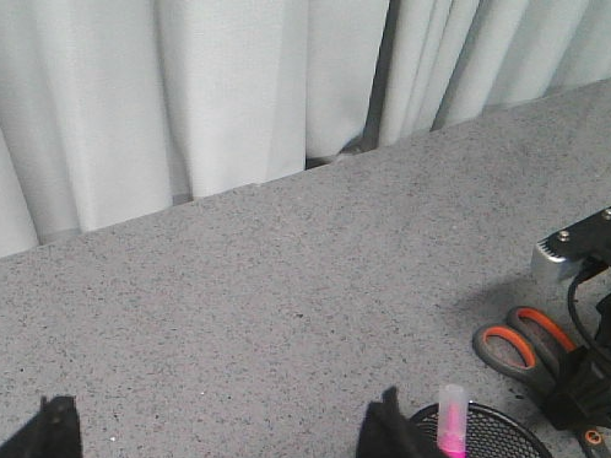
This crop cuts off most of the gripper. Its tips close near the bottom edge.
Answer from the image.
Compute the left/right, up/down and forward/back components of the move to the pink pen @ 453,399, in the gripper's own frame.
Right by 13.0 centimetres, then down by 11.3 centimetres, then forward by 19.1 centimetres.
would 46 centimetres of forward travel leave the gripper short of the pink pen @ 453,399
No.
